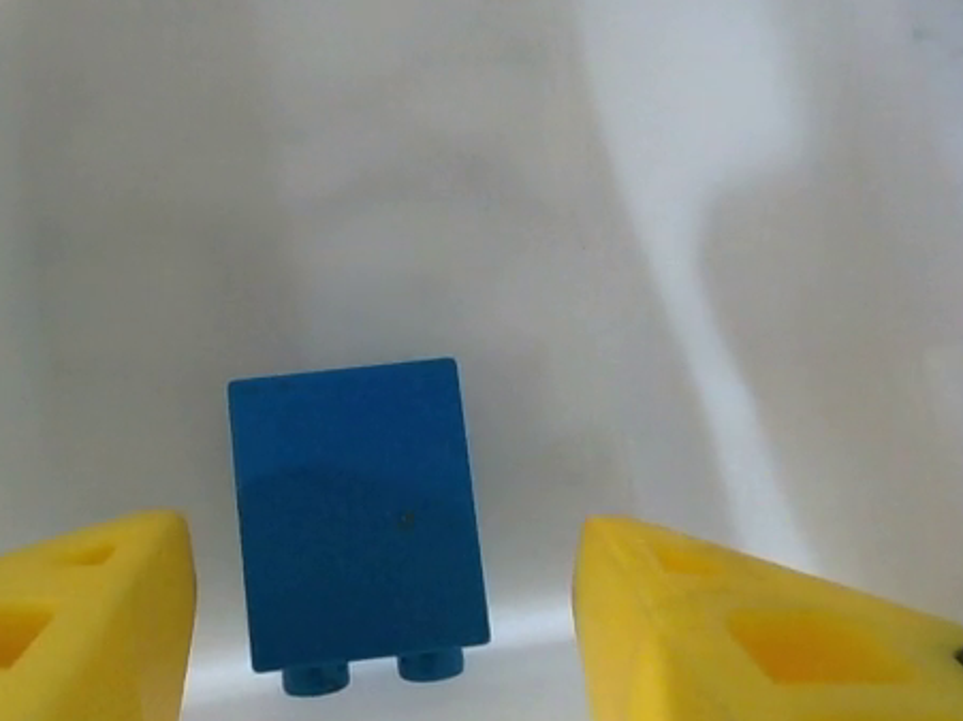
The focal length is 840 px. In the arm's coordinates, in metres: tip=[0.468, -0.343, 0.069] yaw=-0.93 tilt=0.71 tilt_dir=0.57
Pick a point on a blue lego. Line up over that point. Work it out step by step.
Blue lego: pixel (355, 515)
Spot straight below the gripper: (377, 542)
Error right in the picture ≈ -0.003 m
Error up in the picture ≈ 0.003 m
Picture right, in the arm's axes = (cos(yaw), sin(yaw)) = (cos(-0.93), sin(-0.93)) = (0.598, -0.802)
Picture up, in the arm's axes = (-sin(yaw), cos(yaw)) = (0.802, 0.598)
Move = error right × picture right + error up × picture up = -0.003 × (0.598, -0.802) + 0.003 × (0.802, 0.598) = (0.001, 0.004) m
Target = tip + move = (0.468, -0.343) + (0.001, 0.004) = (0.469, -0.339) m
Length of the move = √(0.001² + 0.004²) = 0.004 m
Already lined up (within 0.02 m)? 0.004 < 0.02, so yes
